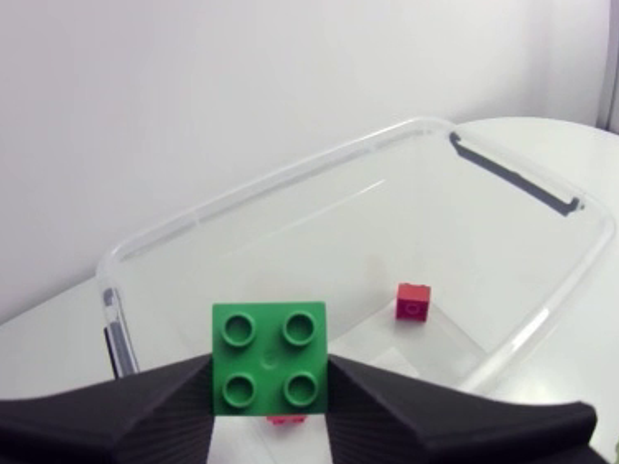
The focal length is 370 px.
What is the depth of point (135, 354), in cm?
17.5
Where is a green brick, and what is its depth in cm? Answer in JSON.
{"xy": [270, 357], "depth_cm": 10.0}
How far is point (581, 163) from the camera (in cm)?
48.2
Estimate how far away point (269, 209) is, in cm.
25.0
